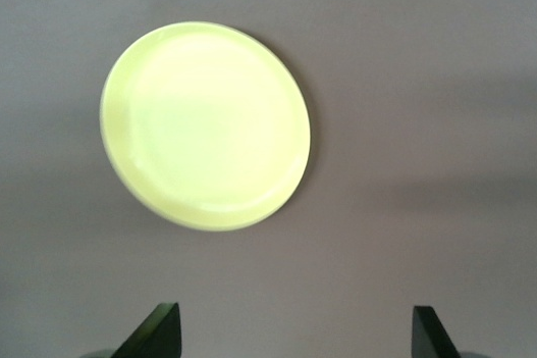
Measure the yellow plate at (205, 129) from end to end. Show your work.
True size: about 18.6 cm
Opposite edges: (101, 126), (309, 126)
Apparent size = 309 - 101 = 208 px
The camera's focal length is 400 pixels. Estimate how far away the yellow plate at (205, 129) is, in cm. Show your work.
Distance from the camera = focal length * true size / apparent size = 400 * 18.6 / 208 = 35.8 cm
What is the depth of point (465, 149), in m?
0.349
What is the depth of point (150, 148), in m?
0.366
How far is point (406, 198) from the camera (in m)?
0.368
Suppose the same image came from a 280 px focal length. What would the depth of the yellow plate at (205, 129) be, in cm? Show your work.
Distance from the camera = focal length * true size / apparent size = 280 * 18.6 / 208 = 25.0 cm
